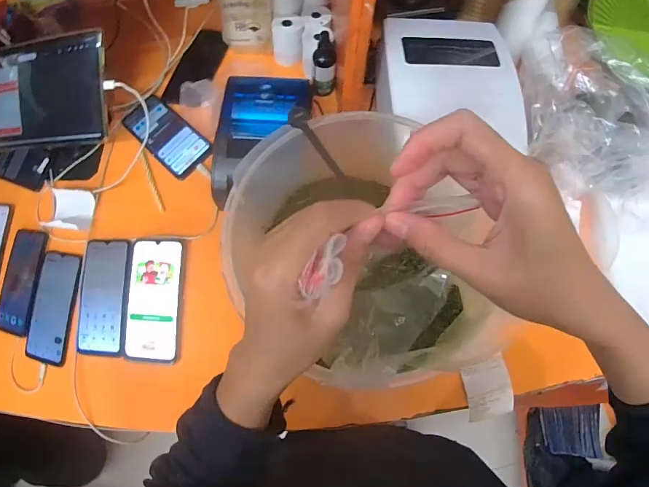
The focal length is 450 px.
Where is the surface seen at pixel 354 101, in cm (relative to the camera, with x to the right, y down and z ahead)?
(3.9, -19.0, 58.5)

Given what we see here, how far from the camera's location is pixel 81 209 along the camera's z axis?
613mm

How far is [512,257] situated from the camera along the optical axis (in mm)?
191

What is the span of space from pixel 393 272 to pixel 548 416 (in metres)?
1.057

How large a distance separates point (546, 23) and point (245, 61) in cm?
51.6

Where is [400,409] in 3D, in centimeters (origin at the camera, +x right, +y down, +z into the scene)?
(9.1, 20.8, 52.7)

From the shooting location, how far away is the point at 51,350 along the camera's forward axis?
54.3 cm

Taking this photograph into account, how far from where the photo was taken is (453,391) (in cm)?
52.9

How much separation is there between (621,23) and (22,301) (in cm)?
117.7

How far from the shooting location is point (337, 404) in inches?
20.35

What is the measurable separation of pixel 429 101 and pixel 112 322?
50.2 centimetres

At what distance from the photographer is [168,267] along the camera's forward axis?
23.05 inches

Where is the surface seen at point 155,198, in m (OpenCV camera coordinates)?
(-0.247, -0.061, 0.622)

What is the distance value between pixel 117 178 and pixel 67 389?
323mm

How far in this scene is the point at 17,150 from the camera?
2.078ft

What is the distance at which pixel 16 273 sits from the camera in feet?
1.891

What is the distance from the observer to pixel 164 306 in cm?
56.8
